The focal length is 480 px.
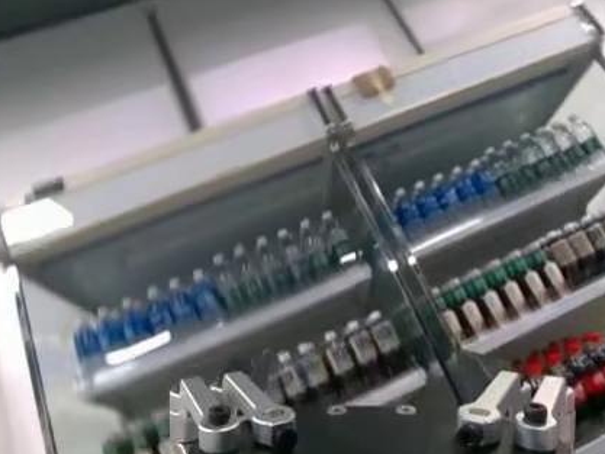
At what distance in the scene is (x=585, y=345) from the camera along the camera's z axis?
130.3cm

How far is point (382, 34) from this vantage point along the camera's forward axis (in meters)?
2.79

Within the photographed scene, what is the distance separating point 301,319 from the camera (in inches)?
59.63

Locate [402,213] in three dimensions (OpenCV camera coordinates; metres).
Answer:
(0.325, -0.041, 1.533)

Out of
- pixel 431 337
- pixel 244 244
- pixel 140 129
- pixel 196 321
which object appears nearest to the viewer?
pixel 431 337

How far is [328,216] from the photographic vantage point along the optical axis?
5.167ft

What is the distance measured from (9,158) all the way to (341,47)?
1.83 meters

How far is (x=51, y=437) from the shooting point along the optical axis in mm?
1153

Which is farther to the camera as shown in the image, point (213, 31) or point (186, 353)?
point (213, 31)

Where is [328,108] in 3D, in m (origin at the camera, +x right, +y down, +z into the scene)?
(0.080, -0.350, 1.431)

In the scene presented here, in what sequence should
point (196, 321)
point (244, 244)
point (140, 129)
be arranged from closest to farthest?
1. point (196, 321)
2. point (244, 244)
3. point (140, 129)

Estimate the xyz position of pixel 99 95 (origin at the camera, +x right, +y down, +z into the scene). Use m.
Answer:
(-1.068, -0.694, 2.624)

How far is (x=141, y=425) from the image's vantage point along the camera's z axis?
1.30m

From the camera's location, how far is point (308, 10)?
113.32 inches

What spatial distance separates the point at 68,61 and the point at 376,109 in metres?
2.04

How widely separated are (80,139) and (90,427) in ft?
5.33

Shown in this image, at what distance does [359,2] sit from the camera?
9.533ft

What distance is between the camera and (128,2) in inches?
116.54

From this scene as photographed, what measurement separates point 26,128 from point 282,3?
5.158 feet

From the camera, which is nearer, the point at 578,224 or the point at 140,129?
the point at 578,224

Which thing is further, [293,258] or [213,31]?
[213,31]

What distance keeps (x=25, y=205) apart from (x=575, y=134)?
5.696 ft

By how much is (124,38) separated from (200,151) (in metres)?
1.76
